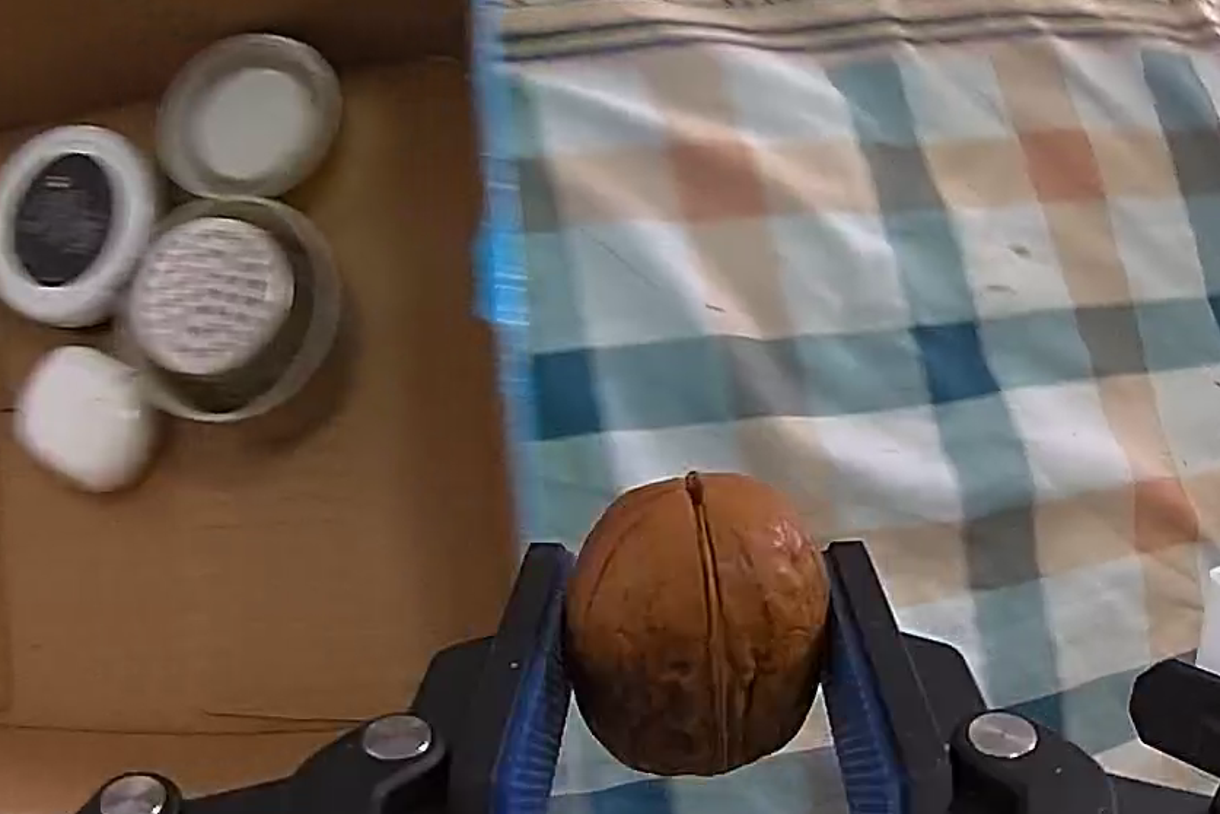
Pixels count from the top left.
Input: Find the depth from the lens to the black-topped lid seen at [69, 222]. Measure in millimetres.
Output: 245 millimetres
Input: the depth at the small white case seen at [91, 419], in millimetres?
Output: 237 millimetres
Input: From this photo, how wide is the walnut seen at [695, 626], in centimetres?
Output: 3.1 centimetres
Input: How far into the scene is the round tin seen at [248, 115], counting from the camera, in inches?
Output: 10.3 inches
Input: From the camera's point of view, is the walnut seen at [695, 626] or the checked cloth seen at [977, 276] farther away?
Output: the checked cloth
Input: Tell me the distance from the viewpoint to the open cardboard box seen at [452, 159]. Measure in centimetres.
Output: 29.1 centimetres
